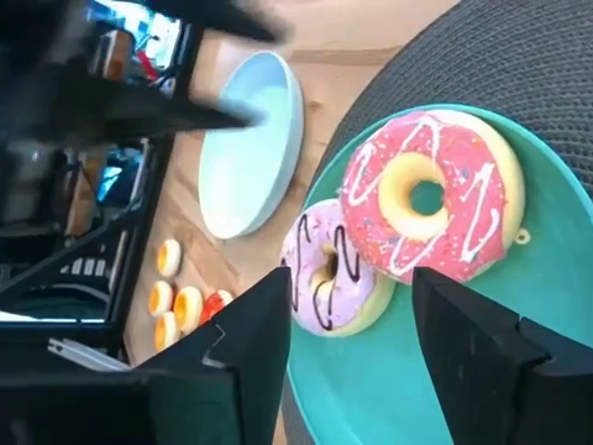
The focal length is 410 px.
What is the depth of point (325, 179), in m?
0.27
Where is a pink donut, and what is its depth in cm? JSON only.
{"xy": [437, 146], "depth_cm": 17.5}
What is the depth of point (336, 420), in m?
0.23
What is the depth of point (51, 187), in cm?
17.8
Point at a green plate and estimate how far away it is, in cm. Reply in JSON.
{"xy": [361, 381], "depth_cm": 23.7}
